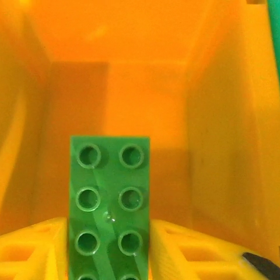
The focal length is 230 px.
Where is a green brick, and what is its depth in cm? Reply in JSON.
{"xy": [108, 204], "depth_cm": 8.2}
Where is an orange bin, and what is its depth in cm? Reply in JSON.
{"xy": [224, 146], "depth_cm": 9.5}
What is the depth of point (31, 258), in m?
0.061
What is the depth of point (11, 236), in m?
0.074
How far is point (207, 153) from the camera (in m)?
0.113
